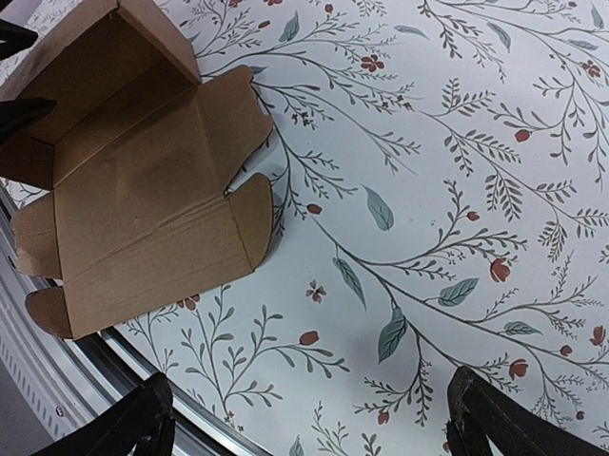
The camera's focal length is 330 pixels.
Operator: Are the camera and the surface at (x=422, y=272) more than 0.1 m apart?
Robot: Yes.
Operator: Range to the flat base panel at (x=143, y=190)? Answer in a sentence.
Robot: Looking through the camera, the flat base panel at (x=143, y=190) is about 0.208 m away.
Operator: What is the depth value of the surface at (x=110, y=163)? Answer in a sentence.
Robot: The surface at (x=110, y=163) lies at roughly 0.221 m from the camera.
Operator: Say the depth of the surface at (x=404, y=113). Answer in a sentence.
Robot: The depth at the surface at (x=404, y=113) is 0.174 m.
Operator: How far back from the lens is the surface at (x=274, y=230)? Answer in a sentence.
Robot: The range from the camera to the surface at (x=274, y=230) is 0.182 m.
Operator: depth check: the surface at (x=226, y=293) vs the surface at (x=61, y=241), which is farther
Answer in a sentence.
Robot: Measured from the camera, the farther of the surface at (x=226, y=293) and the surface at (x=61, y=241) is the surface at (x=61, y=241).
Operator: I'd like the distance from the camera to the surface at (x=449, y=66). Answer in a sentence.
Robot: The surface at (x=449, y=66) is at a depth of 0.172 m.
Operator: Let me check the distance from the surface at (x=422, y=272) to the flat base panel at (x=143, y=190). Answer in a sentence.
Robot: In the real scene, the surface at (x=422, y=272) and the flat base panel at (x=143, y=190) are separated by 0.188 m, point to point.
